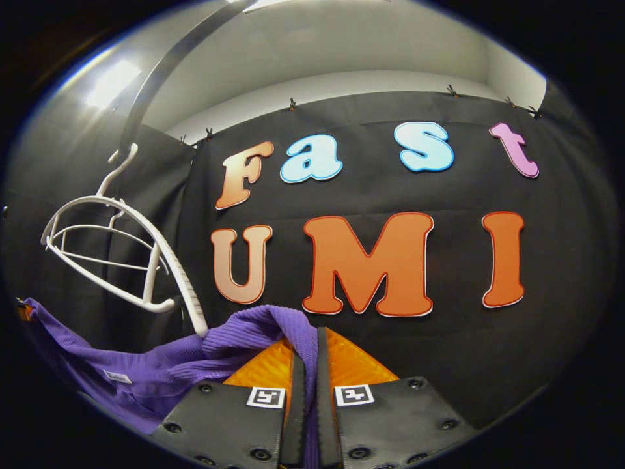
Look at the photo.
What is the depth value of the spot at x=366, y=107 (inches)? 27.8 inches
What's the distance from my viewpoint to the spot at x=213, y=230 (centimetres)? 88.4 centimetres
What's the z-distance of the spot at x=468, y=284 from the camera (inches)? 16.6 inches
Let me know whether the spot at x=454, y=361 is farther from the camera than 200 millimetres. Yes
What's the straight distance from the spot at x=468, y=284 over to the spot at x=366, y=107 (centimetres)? 81.9 centimetres
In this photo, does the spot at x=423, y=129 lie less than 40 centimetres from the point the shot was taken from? No
